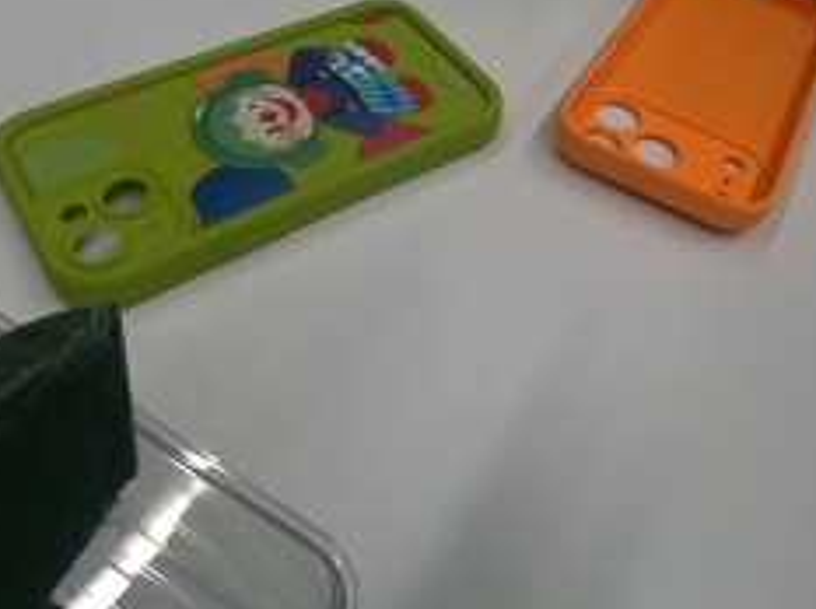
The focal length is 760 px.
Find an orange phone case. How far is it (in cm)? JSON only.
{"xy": [709, 78], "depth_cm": 29.2}
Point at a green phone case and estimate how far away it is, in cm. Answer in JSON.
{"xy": [243, 138], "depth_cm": 23.6}
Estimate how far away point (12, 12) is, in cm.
27.7
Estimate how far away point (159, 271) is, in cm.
20.5
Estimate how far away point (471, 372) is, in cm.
20.6
